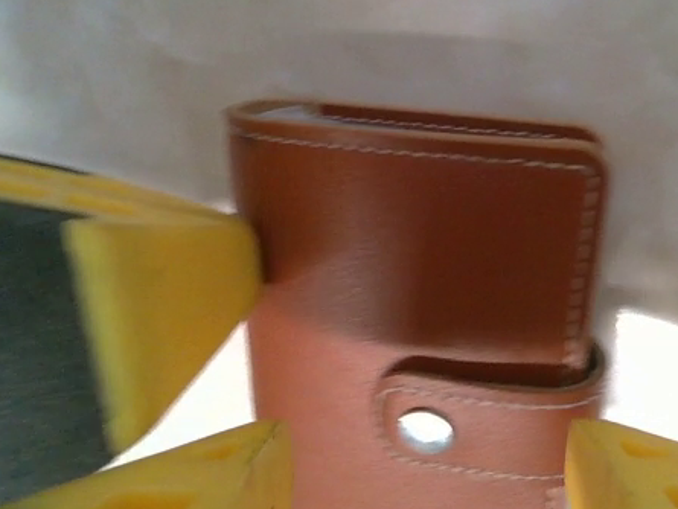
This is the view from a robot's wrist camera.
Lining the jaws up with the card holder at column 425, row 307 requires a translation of 0 mm to the left and 14 mm up.
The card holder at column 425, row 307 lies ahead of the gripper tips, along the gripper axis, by 18 mm.
